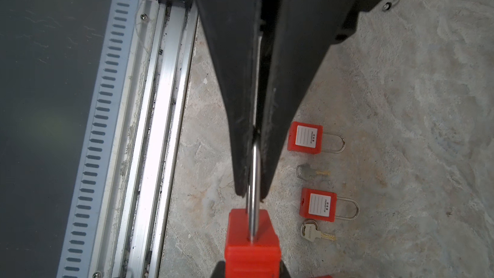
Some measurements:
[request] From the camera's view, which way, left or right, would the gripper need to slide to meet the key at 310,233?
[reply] right
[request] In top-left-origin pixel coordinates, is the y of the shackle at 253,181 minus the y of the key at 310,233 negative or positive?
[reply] negative
